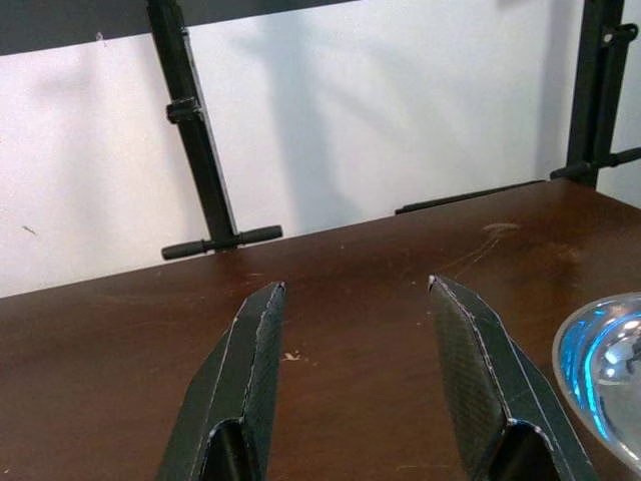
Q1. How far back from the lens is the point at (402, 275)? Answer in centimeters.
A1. It's roughly 45.0cm from the lens.

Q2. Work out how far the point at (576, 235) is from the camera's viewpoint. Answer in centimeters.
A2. Approximately 46.4cm.

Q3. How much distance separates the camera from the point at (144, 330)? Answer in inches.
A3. Approximately 17.1in.

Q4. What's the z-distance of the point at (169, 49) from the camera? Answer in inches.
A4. Close to 26.2in.

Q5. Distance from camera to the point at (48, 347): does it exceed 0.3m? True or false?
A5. True

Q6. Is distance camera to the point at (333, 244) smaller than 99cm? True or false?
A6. True

